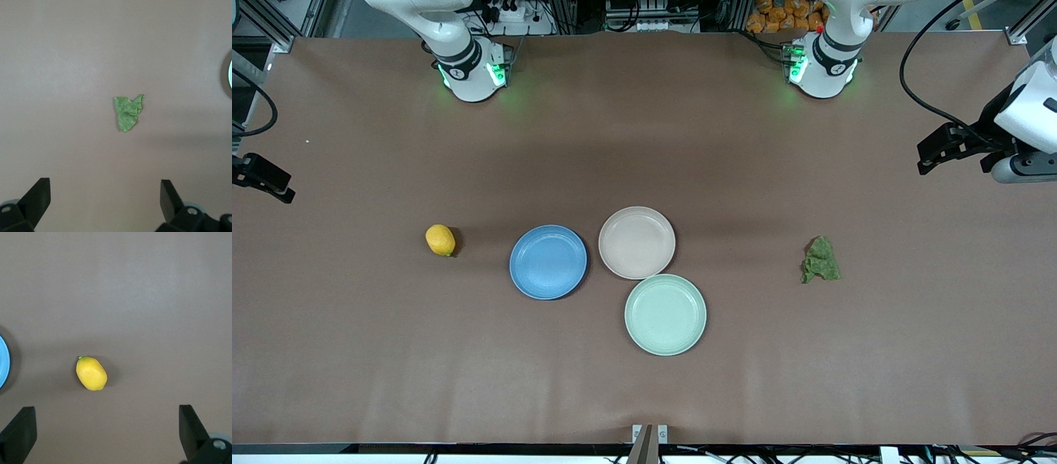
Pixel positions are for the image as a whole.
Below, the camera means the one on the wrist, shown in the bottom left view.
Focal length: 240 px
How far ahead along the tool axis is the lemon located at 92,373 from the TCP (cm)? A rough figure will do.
38

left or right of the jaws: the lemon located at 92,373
left

